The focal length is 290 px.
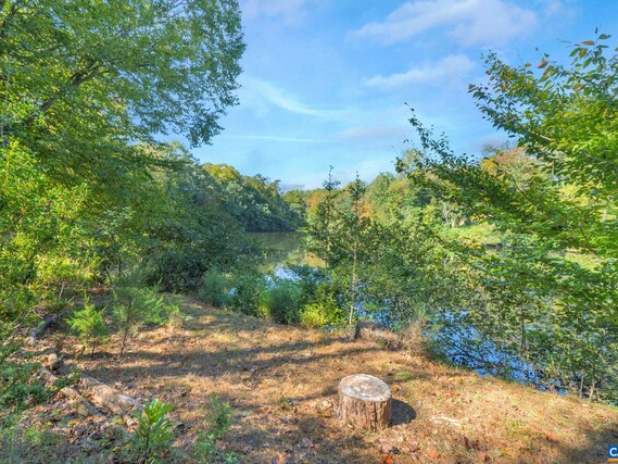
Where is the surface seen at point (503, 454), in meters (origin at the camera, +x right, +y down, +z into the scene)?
(2.17, 2.50, 3.33)

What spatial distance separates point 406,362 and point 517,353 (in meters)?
2.07

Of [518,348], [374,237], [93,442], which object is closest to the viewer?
[93,442]

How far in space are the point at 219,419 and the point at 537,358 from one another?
5710 millimetres

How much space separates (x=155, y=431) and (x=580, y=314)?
6.06 meters

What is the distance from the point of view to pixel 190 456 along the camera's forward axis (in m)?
2.71

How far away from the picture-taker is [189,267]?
10.7 m

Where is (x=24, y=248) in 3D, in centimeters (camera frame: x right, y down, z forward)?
(-286, 16, 277)

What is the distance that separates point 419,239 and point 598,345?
3.53 meters

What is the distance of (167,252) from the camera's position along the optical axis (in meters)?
10.2

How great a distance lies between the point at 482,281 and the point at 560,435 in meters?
2.45

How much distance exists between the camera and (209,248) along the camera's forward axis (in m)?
11.2

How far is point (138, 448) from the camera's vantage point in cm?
231

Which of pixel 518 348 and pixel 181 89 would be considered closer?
pixel 518 348

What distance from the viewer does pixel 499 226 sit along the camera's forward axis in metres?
4.58

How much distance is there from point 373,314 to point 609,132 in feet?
18.8

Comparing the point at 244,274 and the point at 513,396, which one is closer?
the point at 513,396

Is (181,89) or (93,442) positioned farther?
(181,89)

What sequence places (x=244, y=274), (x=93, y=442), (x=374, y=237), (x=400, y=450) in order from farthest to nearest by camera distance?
(x=244, y=274), (x=374, y=237), (x=400, y=450), (x=93, y=442)

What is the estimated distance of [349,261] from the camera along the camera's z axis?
7.82 m

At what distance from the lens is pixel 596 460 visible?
3.36 m

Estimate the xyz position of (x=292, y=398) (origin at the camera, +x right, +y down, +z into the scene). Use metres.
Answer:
(-0.25, 2.43, 4.20)

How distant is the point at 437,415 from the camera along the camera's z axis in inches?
157
